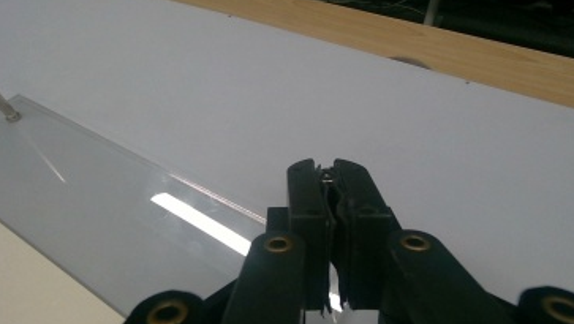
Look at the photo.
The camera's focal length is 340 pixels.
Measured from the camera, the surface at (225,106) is 225 millimeters away.
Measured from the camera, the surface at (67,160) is 198 millimeters away.
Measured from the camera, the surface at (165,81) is 245 millimeters away.
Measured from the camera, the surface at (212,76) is 247 millimeters away.
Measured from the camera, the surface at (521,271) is 146 millimeters away.
